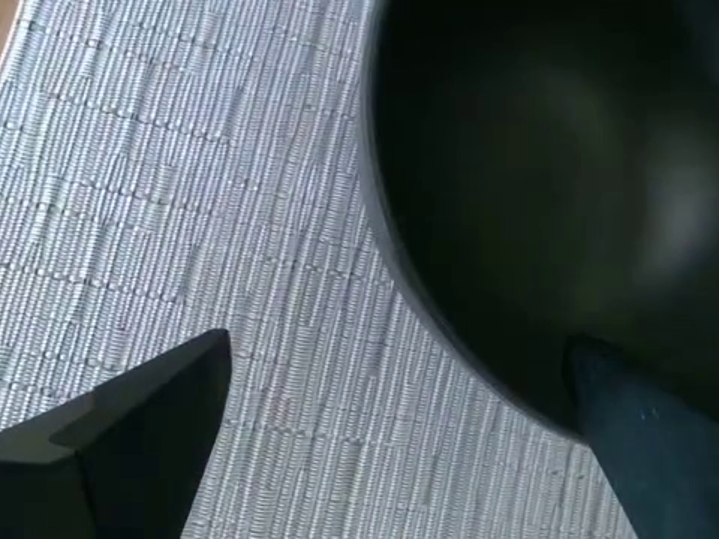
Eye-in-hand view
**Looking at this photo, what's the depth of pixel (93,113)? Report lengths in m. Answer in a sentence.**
The camera is 0.16 m from pixel (93,113).

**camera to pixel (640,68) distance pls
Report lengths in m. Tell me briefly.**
Somewhere near 0.15 m.

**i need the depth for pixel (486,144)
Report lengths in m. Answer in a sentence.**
Its depth is about 0.16 m.

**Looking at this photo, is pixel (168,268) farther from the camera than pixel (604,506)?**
no

